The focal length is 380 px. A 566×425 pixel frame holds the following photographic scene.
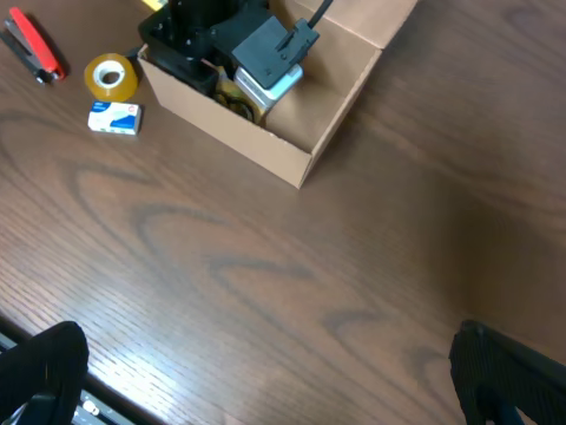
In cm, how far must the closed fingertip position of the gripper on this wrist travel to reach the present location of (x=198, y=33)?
28.1

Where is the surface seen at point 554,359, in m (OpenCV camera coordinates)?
(0.287, 0.155, 0.417)

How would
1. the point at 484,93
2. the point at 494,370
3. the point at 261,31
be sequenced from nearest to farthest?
the point at 494,370, the point at 261,31, the point at 484,93

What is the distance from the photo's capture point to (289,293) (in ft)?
1.33

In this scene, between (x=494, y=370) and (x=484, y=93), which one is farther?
(x=484, y=93)

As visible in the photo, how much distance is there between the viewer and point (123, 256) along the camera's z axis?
0.40 meters

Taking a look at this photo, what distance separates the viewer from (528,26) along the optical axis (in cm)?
51.6

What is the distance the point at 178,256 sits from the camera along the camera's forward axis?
40.4 centimetres

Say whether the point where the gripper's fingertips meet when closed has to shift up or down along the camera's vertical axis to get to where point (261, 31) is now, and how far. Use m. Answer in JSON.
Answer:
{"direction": "up", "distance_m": 0.176}

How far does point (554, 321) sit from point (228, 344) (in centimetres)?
35.3

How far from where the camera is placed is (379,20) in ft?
1.25

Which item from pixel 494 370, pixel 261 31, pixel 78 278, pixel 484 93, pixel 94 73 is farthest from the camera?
pixel 484 93

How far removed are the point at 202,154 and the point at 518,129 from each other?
38.3 cm

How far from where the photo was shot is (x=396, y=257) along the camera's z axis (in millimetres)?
426

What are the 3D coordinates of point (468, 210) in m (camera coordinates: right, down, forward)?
(0.212, -0.002, 0.447)

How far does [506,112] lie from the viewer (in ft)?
1.58

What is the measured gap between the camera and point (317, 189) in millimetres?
436

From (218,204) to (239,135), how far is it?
82 mm

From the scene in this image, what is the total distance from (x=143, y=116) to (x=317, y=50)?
0.21m

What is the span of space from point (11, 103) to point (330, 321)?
439 mm

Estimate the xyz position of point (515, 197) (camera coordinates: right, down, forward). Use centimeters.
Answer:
(27.0, -1.7, 45.7)

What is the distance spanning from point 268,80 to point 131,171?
21.1 centimetres

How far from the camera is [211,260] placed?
40.7 cm

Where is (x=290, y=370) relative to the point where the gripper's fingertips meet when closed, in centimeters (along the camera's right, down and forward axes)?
(1.3, 12.5, 29.4)

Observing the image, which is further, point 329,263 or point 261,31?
point 329,263

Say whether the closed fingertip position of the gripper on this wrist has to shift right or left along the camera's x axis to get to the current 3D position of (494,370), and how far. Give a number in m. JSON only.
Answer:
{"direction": "right", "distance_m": 0.047}
